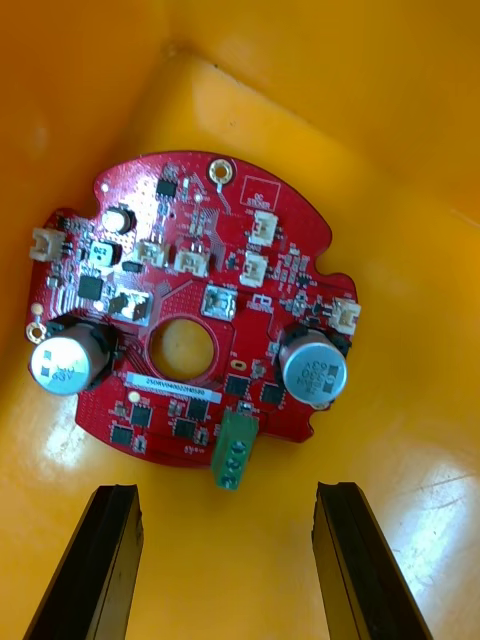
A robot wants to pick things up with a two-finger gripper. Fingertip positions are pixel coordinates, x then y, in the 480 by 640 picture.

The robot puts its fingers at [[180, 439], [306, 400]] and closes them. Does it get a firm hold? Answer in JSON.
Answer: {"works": false, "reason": "slips"}

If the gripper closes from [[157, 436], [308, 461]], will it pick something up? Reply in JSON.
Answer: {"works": true}

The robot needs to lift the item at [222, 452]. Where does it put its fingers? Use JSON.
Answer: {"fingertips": [[179, 426], [283, 458]]}

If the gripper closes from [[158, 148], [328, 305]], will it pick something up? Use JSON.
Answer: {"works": false, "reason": "finger_hits_object"}

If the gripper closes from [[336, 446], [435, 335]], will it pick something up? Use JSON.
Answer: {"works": false, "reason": "misses"}

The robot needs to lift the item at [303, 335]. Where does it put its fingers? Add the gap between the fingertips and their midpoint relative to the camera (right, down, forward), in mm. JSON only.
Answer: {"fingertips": [[269, 295], [371, 386]], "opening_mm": 38, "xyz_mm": [24, 8, 105]}

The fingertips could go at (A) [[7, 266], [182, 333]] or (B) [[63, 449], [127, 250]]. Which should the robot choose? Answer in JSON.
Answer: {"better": "B", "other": "slips"}

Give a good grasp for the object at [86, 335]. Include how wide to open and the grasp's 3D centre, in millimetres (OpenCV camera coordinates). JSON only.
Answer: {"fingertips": [[27, 288], [127, 411]], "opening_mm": 43, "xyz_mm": [-42, 11, 108]}

